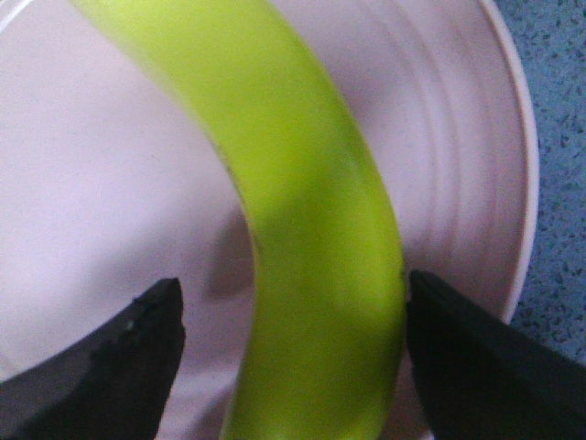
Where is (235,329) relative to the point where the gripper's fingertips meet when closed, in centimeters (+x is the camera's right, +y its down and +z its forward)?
(-1.7, 0.4, 1.6)

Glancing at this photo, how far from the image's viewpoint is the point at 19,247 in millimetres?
137

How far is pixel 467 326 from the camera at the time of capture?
85 mm

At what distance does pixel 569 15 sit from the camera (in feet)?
0.475

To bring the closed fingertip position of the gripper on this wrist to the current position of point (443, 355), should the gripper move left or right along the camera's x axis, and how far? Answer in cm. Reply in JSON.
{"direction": "right", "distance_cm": 3.1}

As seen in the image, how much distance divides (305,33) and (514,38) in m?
0.066

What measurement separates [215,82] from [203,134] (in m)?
0.044

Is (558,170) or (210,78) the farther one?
(558,170)

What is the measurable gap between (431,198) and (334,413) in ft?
0.212

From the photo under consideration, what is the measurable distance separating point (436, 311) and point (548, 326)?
0.061 m

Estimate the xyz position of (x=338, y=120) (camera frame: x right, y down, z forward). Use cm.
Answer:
(1.0, -1.8, 9.9)

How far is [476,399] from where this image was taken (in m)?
0.079

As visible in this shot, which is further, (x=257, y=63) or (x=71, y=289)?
(x=71, y=289)

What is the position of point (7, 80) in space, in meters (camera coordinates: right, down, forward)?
(-0.090, -0.038, 0.143)

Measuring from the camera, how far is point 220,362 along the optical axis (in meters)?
0.131

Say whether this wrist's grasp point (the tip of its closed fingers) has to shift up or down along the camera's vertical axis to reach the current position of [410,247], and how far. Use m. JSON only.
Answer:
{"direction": "up", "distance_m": 0.020}

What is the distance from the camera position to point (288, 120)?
96mm

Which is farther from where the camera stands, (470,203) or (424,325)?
(470,203)

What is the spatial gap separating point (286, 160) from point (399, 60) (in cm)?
5.9

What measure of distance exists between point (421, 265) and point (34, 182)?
0.390 ft

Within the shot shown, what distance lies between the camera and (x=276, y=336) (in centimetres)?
10.1

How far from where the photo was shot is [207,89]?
0.098m

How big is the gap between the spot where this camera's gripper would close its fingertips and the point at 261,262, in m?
0.025

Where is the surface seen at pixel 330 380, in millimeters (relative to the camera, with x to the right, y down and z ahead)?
(8, 39, 98)

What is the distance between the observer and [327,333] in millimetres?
97
